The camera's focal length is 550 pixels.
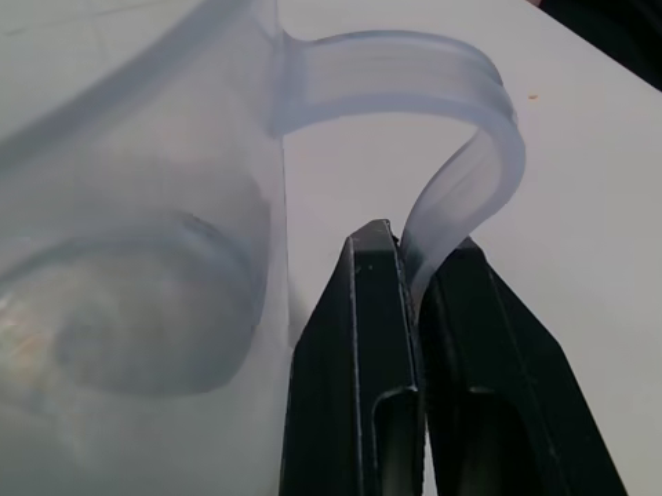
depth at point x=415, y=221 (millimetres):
79
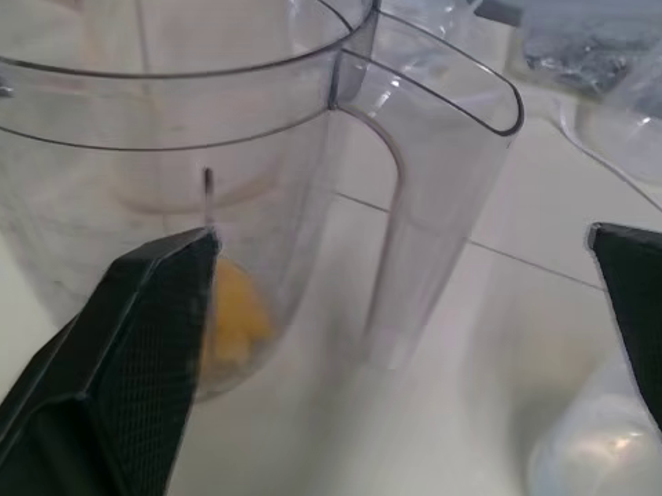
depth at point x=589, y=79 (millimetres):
452
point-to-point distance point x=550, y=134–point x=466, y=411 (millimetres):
276
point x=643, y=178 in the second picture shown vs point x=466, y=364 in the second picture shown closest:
point x=466, y=364 in the second picture shown
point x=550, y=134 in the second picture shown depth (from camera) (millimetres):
449
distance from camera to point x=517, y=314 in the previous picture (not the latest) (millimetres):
69
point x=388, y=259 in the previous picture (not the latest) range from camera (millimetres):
75
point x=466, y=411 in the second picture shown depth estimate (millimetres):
273
